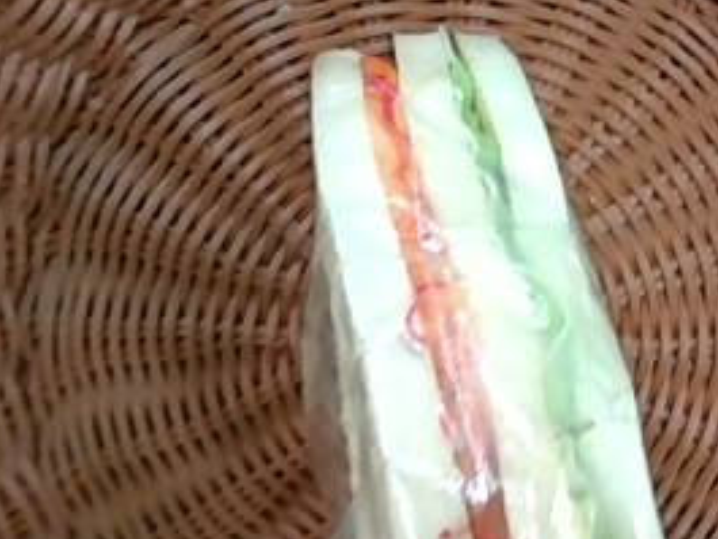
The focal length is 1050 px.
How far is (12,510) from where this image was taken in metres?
0.284

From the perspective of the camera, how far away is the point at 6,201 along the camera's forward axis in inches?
11.14

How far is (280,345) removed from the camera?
27.8cm

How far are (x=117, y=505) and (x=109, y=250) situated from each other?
0.065 meters

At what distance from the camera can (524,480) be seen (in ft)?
0.583

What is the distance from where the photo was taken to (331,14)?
27.3 centimetres

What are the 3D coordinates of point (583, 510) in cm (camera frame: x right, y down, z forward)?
(3.8, 4.0, 17.4)

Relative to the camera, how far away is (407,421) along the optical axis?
0.189 metres

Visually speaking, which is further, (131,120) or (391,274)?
(131,120)

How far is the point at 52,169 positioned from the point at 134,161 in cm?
2.2

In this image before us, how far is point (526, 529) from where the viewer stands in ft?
0.567

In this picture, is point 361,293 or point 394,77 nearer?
point 361,293

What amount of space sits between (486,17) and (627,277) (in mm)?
76

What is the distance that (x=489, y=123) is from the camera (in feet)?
0.756

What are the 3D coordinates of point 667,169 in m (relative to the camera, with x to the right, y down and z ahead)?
(0.079, -0.026, 0.260)

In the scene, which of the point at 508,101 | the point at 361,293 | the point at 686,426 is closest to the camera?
the point at 361,293

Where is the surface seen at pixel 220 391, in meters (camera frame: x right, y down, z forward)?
(-0.034, 0.031, 0.283)

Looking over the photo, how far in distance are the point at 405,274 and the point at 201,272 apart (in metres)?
0.085

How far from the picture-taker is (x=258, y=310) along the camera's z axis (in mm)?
279

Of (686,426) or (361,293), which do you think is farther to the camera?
(686,426)

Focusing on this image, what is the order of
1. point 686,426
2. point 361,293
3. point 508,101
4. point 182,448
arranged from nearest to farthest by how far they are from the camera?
1. point 361,293
2. point 508,101
3. point 686,426
4. point 182,448

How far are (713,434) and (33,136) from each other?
189 mm

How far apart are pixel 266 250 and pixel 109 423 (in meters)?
0.060
